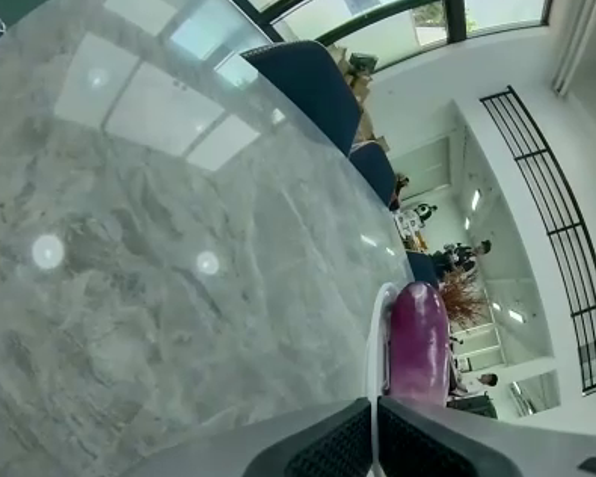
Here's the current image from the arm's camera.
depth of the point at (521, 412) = 260.3 cm.
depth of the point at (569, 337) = 178.5 cm.
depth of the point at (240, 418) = 12.9 cm.
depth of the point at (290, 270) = 25.2 cm.
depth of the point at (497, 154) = 316.9 cm.
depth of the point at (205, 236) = 18.4 cm.
